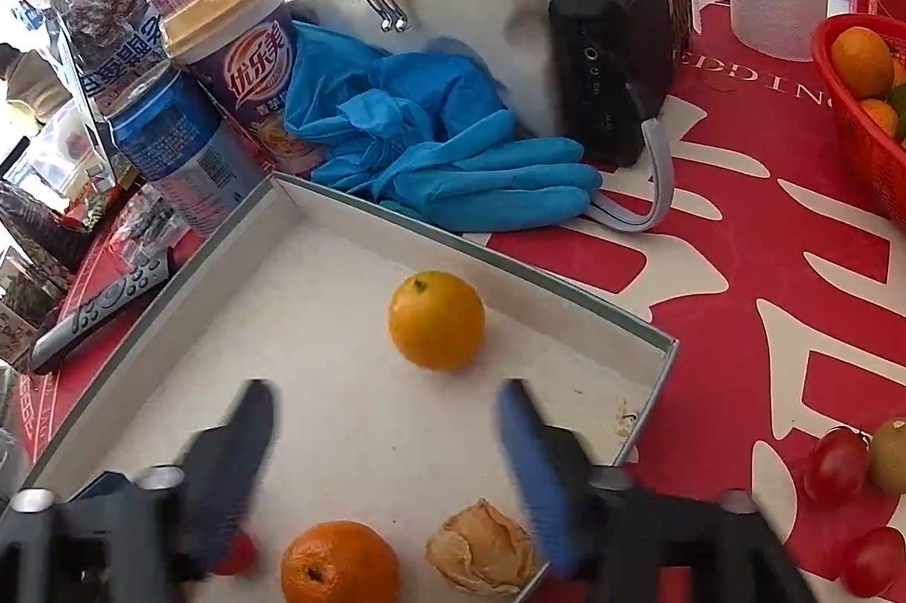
The real width of the orange is roughly 0.03 m.
Ranking the physalis and the orange by depth, the farther comes out as the orange.
Looking through the camera, the shallow white tray is about 0.12 m away.
In terms of distance to the camera, between the mandarin and the black radio the larger belongs to the black radio.
